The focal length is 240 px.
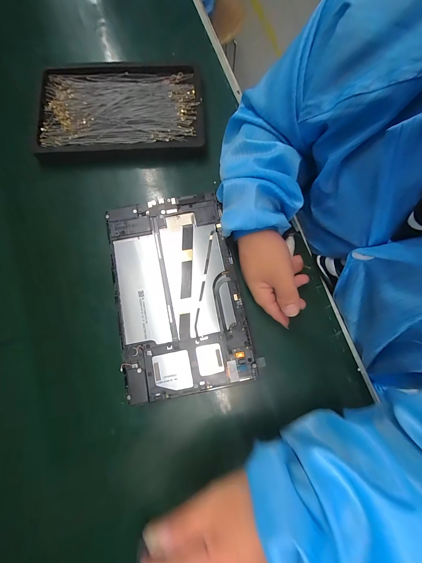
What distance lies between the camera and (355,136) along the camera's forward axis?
0.636 feet

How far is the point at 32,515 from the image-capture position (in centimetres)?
30.6

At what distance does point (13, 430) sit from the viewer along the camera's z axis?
1.136 ft

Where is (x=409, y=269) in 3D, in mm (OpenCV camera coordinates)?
(167, -10, 206)

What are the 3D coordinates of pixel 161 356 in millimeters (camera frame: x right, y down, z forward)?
(-57, 87, 284)

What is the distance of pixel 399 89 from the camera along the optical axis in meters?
0.16

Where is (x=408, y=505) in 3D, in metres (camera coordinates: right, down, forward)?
(0.136, 0.154, 0.168)

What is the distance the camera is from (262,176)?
0.26m

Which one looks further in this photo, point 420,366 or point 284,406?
point 284,406

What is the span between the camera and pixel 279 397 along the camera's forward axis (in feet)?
1.04

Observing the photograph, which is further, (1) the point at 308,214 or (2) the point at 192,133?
(2) the point at 192,133

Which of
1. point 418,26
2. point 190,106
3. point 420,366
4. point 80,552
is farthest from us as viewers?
point 190,106

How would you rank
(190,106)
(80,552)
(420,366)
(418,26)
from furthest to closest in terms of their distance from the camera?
(190,106) → (80,552) → (420,366) → (418,26)

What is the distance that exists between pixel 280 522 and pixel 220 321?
17.6 centimetres

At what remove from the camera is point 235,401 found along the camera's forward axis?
0.33 meters

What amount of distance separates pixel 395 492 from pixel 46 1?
94.1 centimetres

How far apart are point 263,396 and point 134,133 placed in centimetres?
41.0

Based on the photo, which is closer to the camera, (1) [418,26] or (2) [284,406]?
(1) [418,26]

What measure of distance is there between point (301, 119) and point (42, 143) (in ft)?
1.15

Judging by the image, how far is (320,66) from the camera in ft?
0.64

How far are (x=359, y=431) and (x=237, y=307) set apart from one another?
16.4 cm

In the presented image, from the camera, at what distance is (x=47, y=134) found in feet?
1.17

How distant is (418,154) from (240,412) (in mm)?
317
